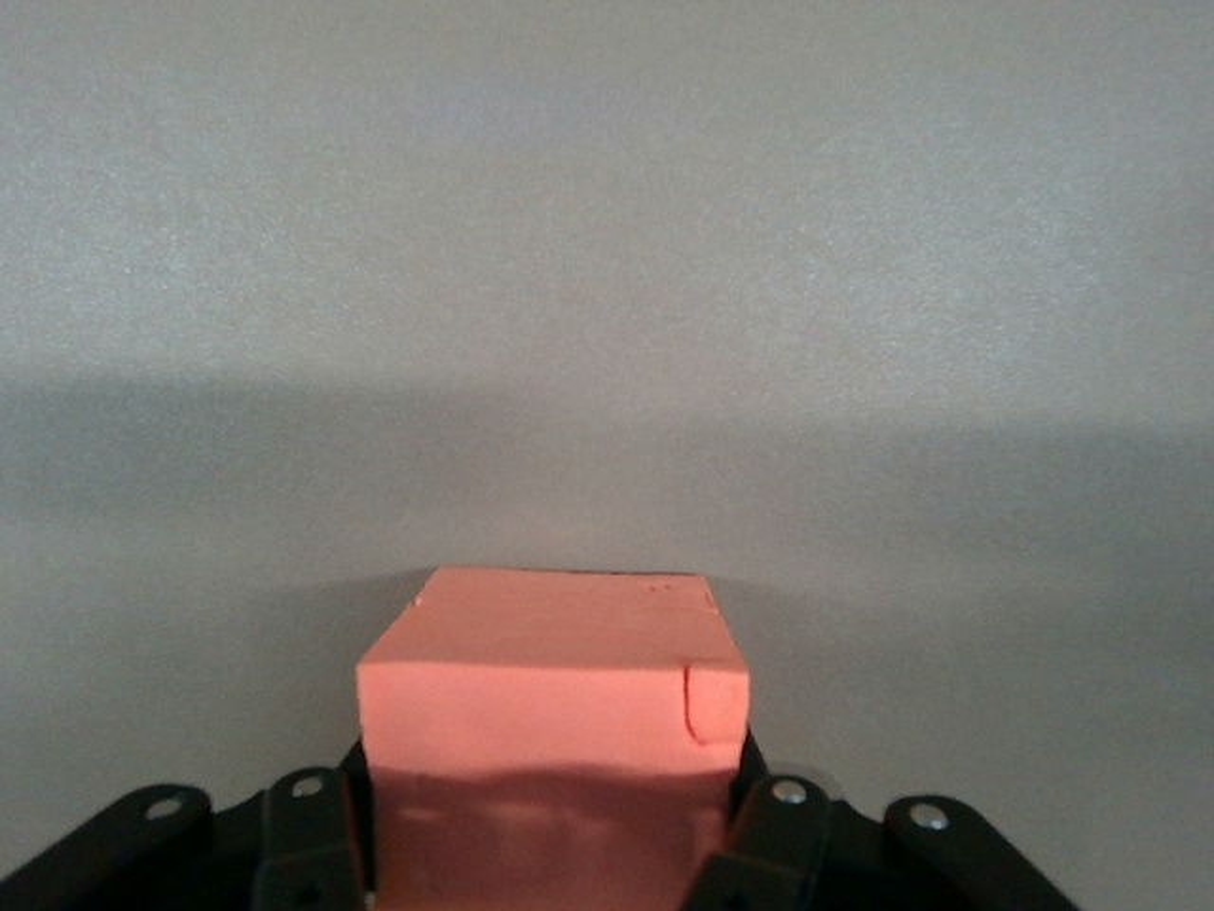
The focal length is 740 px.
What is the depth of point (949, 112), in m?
0.16
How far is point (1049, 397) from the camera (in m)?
0.17
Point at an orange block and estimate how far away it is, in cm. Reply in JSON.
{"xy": [554, 716], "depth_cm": 11.4}
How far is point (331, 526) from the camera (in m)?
0.17
